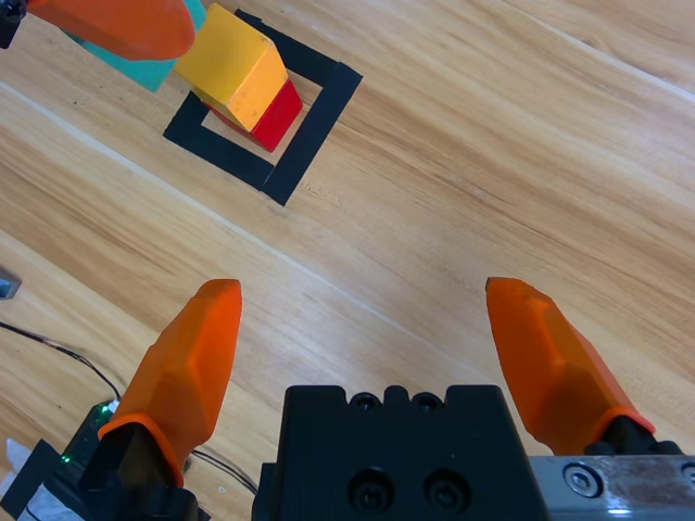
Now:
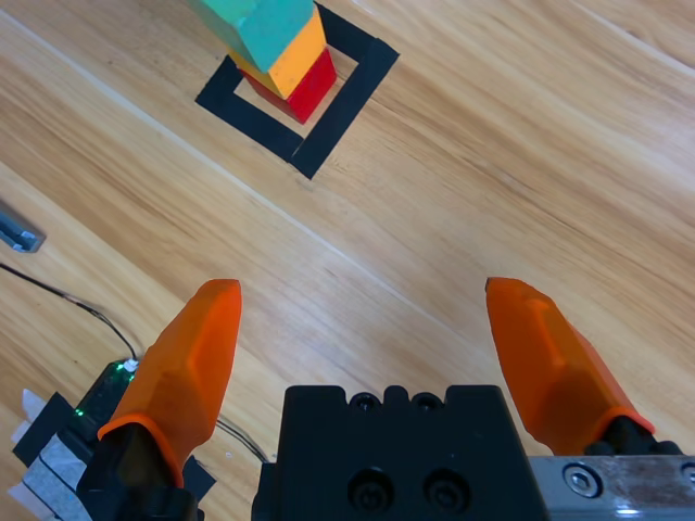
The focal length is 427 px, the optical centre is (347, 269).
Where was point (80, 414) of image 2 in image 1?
[67, 460]
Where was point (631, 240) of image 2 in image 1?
[604, 243]
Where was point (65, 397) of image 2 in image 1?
[51, 444]
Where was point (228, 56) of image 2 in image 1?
[191, 91]
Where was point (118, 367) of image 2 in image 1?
[103, 409]
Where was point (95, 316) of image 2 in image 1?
[75, 359]
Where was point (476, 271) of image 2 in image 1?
[454, 286]
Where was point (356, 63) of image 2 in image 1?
[321, 88]
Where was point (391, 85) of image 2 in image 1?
[357, 107]
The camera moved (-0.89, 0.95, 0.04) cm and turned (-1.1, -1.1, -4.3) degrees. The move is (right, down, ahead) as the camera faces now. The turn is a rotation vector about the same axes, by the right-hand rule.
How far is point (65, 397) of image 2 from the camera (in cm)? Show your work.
Match in image 1: (51, 444)
Lens distortion: small
Without the rotation = (51, 444) rotated by (1.1, 1.1, 4.3) degrees = (53, 410)
Parallax in y = 410 - 397 = 13 px
Pixels from centre = 410 - 269 = 141 px
Depth = (focal length · move down - pixels from centre · move ahead) / parallax = (427 · 0.95 - 141 · 0.04) / 13 = (405.65 - 5.64) / 13 = 400.01 / 13 = 30.8 cm
